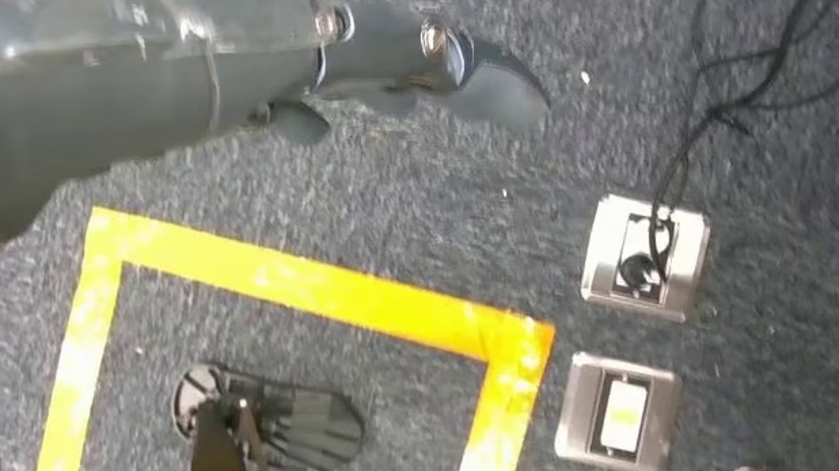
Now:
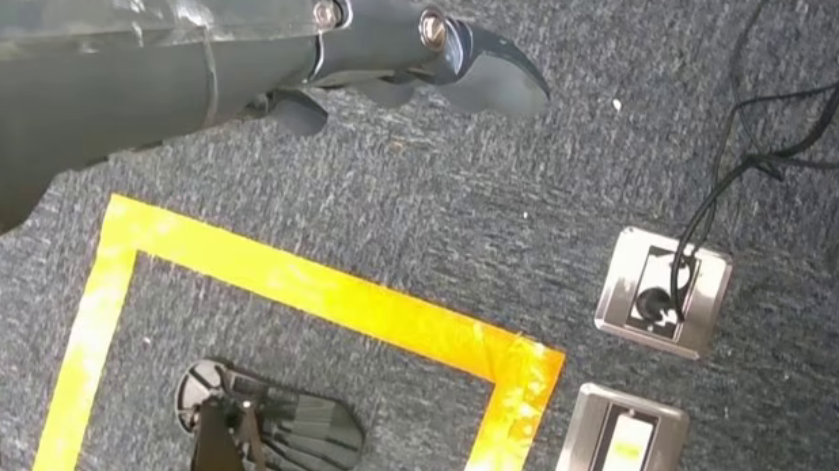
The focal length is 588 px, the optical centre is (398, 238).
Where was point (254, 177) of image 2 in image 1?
[234, 178]
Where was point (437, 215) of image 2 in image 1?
[418, 200]
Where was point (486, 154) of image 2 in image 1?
[462, 137]
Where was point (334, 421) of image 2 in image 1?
[332, 414]
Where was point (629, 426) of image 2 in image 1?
[623, 393]
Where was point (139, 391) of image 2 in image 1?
[134, 402]
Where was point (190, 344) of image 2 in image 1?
[183, 350]
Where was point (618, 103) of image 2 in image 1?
[586, 77]
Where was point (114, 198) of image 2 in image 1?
[96, 212]
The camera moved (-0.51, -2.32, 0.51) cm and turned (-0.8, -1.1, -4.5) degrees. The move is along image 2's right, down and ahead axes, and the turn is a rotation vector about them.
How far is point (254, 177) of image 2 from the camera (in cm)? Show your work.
Match in image 1: (234, 178)
Lens distortion: small
With the camera's turn undone = (234, 178) rotated by (0.8, 1.1, 4.5) degrees = (251, 158)
Parallax in y = 158 - 177 = -19 px
Pixels from centre = 158 - 238 = -80 px
Depth = (focal length · move down - pixels from centre · move ahead) / parallax = (588 · (-2.32) - (-80) · 0.51) / (-19) = (-1364.16 - (-40.8)) / (-19) = -1323.36 / (-19) = 69.7 cm
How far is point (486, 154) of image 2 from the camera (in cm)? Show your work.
Match in image 1: (462, 137)
Lens distortion: small
With the camera's turn undone = (462, 137) rotated by (0.8, 1.1, 4.5) degrees = (482, 134)
Parallax in y = 134 - 154 = -20 px
Pixels from centre = 134 - 238 = -104 px
Depth = (focal length · move down - pixels from centre · move ahead) / parallax = (588 · (-2.32) - (-104) · 0.51) / (-20) = (-1364.16 - (-53.04)) / (-20) = -1311.12 / (-20) = 65.6 cm
